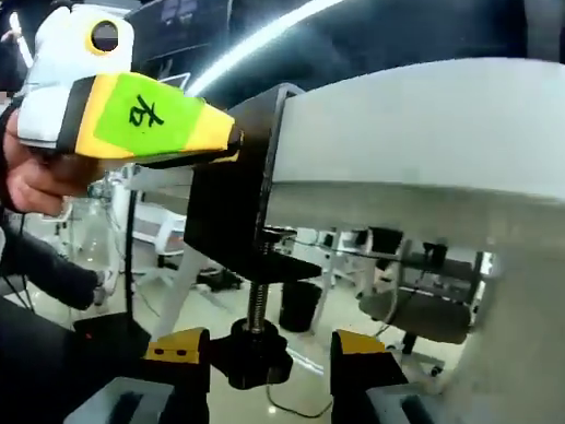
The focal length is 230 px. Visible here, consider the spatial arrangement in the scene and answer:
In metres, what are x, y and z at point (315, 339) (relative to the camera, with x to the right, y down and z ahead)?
(0.202, 0.756, 1.220)

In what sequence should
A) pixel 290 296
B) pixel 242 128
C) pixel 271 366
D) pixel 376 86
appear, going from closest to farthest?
1. pixel 376 86
2. pixel 242 128
3. pixel 271 366
4. pixel 290 296

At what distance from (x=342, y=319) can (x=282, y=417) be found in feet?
3.536

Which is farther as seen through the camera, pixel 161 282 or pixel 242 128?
pixel 161 282

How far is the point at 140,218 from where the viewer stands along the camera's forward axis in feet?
4.118

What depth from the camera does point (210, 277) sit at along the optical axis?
6.337 feet

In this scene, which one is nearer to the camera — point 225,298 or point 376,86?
point 376,86

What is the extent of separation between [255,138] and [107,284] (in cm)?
147.9

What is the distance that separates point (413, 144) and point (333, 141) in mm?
17

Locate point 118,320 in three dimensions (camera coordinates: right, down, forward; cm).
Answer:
(-81.7, 54.0, 84.3)

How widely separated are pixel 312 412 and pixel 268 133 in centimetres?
94.6

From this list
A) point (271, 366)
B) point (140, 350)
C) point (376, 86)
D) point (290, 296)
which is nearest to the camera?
point (376, 86)

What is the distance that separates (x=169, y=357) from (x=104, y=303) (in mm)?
1448

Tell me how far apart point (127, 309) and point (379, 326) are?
5.332ft

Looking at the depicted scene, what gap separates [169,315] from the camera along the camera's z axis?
61.7 centimetres

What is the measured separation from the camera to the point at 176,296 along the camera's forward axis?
62.3 cm

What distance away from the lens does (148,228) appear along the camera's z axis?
4.136 feet

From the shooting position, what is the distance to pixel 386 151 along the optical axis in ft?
0.122

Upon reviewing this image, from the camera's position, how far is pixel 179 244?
4.667ft

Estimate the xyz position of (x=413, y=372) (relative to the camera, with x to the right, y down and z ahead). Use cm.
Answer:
(66.3, 78.2, 80.0)

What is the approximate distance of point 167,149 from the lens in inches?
2.01

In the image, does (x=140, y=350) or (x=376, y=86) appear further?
(x=140, y=350)

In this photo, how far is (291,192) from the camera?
0.210 feet
